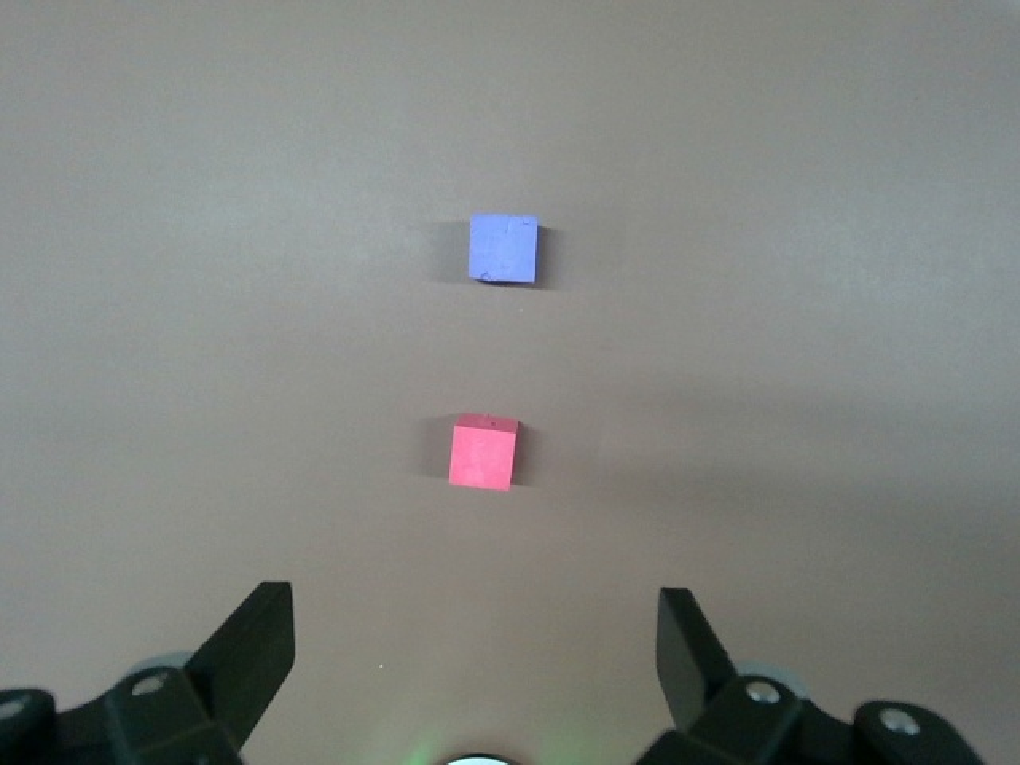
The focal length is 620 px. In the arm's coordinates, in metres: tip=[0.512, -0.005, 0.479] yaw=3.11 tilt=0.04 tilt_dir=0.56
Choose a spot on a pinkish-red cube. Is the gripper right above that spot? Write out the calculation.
Pinkish-red cube: pixel (483, 453)
Spot straight below the gripper: (521, 397)
Gap right in the picture ~ -0.037 m
Gap up in the picture ~ -0.047 m
Picture right, in the arm's axes = (cos(yaw), sin(yaw)) = (cos(3.11), sin(3.11)) = (-1.000, 0.032)
Picture up, in the arm's axes = (-sin(yaw), cos(yaw)) = (-0.032, -1.000)
Move = gap right * picture right + gap up * picture up = -0.037 * (-1.000, 0.032) + (-0.047) * (-0.032, -1.000) = (0.039, 0.046) m
Target = tip + move = (0.512, -0.005) + (0.039, 0.046) = (0.551, 0.041) m
Distance to move = sqrt(0.039**2 + 0.046**2) = 0.060 m
Lined up (within 0.02 m)? 0.060 >= 0.02, so no
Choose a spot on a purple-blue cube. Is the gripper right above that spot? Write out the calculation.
Purple-blue cube: pixel (502, 249)
Spot straight below the gripper: (521, 397)
Gap right in the picture ~ -0.013 m
Gap up in the picture ~ 0.145 m
Picture right, in the arm's axes = (cos(yaw), sin(yaw)) = (cos(3.11), sin(3.11)) = (-1.000, 0.032)
Picture up, in the arm's axes = (-sin(yaw), cos(yaw)) = (-0.032, -1.000)
Move = gap right * picture right + gap up * picture up = -0.013 * (-1.000, 0.032) + 0.145 * (-0.032, -1.000) = (0.008, -0.145) m
Target = tip + move = (0.512, -0.005) + (0.008, -0.145) = (0.520, -0.150) m
Distance to move = sqrt(0.008**2 + (-0.145)**2) = 0.145 m
Lined up (within 0.02 m)? 0.145 >= 0.02, so no
